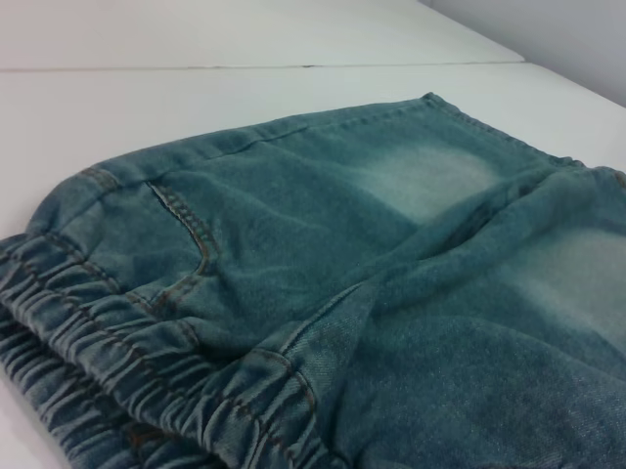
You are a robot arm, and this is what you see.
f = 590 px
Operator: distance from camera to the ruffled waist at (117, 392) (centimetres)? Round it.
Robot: About 22 cm
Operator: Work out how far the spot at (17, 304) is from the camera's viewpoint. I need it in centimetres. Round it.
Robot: About 24 cm
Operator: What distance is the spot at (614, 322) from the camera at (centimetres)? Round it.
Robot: About 36 cm
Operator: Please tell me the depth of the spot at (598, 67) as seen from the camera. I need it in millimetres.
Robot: About 911 mm
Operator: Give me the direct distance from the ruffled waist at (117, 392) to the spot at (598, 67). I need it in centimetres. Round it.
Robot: About 92 cm
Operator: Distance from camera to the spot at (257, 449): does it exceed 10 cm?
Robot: Yes
